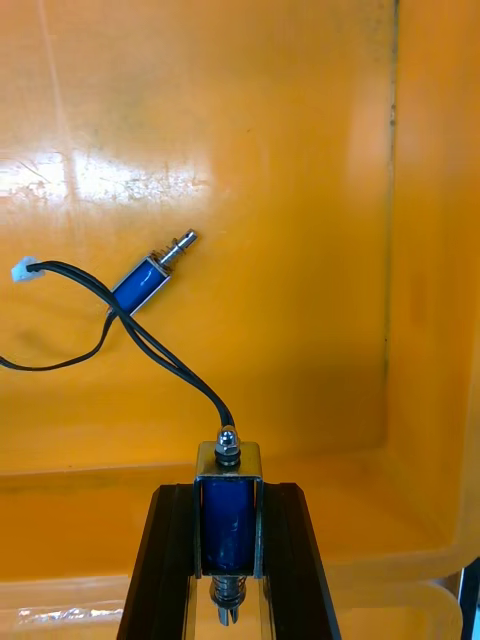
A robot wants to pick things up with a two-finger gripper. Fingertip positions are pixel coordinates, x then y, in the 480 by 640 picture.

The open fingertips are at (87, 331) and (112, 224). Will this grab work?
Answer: Yes

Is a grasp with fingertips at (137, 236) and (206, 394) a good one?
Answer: Yes

